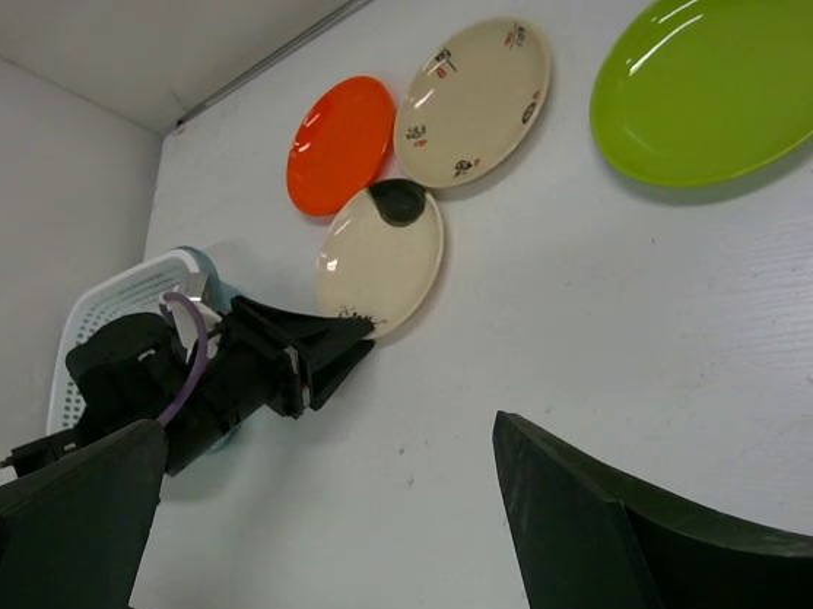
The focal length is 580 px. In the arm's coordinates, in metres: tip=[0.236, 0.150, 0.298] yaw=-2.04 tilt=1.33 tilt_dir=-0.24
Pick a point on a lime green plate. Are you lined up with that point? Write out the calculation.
Lime green plate: pixel (704, 86)
Spot straight below the gripper: (661, 507)
Error right in the image ≈ 0.079 m
Error up in the image ≈ 0.249 m
Image right, in the arm's axes = (cos(yaw), sin(yaw)) = (cos(-2.04), sin(-2.04)) = (-0.452, -0.892)
Image up, in the arm's axes = (-sin(yaw), cos(yaw)) = (0.892, -0.452)
Move = error right × image right + error up × image up = 0.079 × (-0.452, -0.892) + 0.249 × (0.892, -0.452) = (0.186, -0.183) m
Target = tip + move = (0.236, 0.150) + (0.186, -0.183) = (0.422, -0.033) m
Distance to move = √(0.186² + (-0.183)²) = 0.261 m
Lined up (within 0.02 m)? 0.261 ≥ 0.02, so no
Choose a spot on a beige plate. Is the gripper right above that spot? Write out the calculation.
Beige plate: pixel (473, 101)
Spot straight below the gripper: (661, 507)
Error right in the image ≈ -0.078 m
Error up in the image ≈ 0.343 m
Image right, in the arm's axes = (cos(yaw), sin(yaw)) = (cos(-2.04), sin(-2.04)) = (-0.452, -0.892)
Image up, in the arm's axes = (-sin(yaw), cos(yaw)) = (0.892, -0.452)
Move = error right × image right + error up × image up = -0.078 × (-0.452, -0.892) + 0.343 × (0.892, -0.452) = (0.341, -0.085) m
Target = tip + move = (0.236, 0.150) + (0.341, -0.085) = (0.577, 0.065) m
Distance to move = √(0.341² + (-0.085)²) = 0.351 m
Lined up (within 0.02 m)? 0.351 ≥ 0.02, so no
